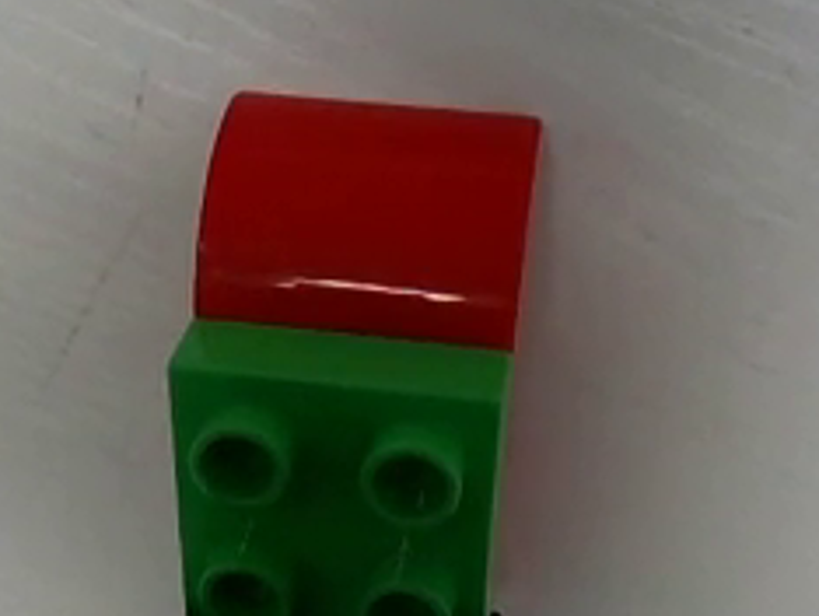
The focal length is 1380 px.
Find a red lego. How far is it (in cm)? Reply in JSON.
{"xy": [351, 218], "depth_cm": 12.4}
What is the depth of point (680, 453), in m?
0.158
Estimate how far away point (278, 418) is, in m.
0.124
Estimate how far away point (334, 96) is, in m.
0.139
